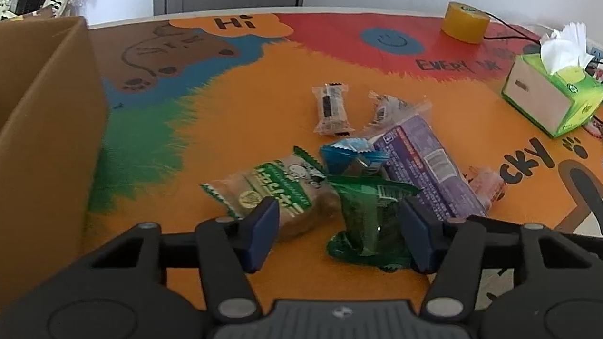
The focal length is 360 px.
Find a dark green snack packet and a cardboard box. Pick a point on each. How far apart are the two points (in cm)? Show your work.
Dark green snack packet: at (369, 239), depth ≈ 18.5 cm
Cardboard box: at (559, 101), depth ≈ 34.1 cm
Offset in the image plane ≈ 24.3 cm
Depth offset = 34.1 − 18.5 = 15.6 cm
Total distance = √(offset in the image plane² + depth offset²) = √(24.3² + 15.6²) = 28.9 cm
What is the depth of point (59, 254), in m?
0.114
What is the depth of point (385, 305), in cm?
6.0
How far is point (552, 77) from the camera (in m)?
0.349
